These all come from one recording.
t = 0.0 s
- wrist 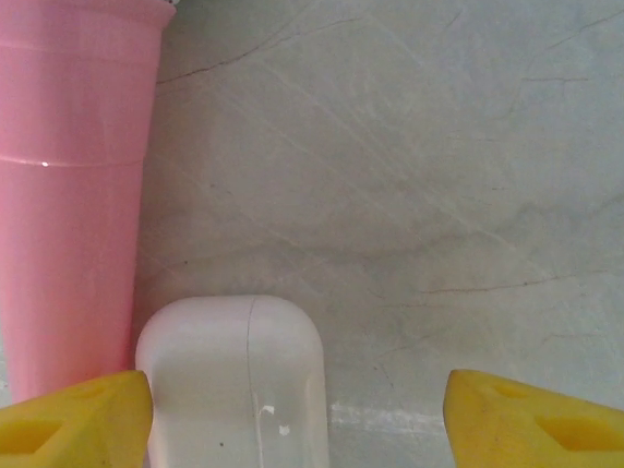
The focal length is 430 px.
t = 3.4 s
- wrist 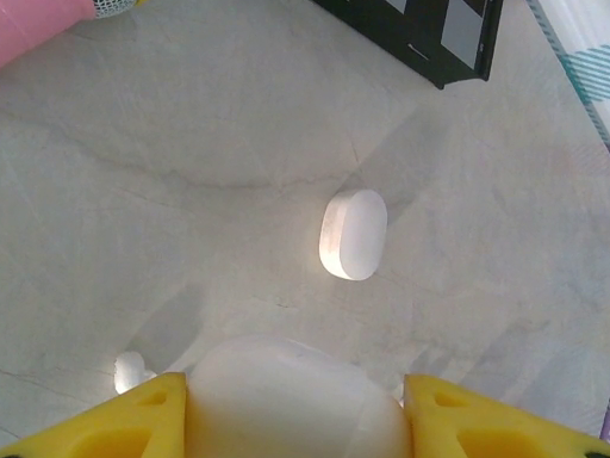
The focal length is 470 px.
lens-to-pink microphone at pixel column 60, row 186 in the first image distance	75 mm.
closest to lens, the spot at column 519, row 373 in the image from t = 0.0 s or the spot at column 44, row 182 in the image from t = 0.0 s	The spot at column 44, row 182 in the image from t = 0.0 s.
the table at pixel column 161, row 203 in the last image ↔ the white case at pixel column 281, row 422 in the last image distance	184 mm.
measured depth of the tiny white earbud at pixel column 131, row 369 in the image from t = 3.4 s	227 mm.
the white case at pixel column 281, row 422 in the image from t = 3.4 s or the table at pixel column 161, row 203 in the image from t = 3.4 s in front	The white case.
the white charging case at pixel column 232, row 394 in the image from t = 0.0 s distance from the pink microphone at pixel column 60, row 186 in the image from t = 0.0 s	56 mm.
